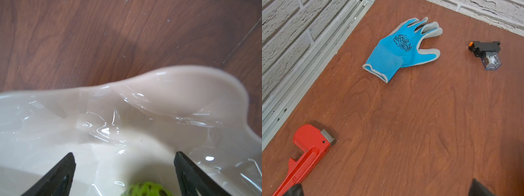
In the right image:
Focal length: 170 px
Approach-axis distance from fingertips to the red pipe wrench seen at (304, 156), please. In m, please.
0.127 m
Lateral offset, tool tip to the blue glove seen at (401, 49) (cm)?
right by 3.2 cm
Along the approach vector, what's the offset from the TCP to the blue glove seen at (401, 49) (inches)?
12.9 in
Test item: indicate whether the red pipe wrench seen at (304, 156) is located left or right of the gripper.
left
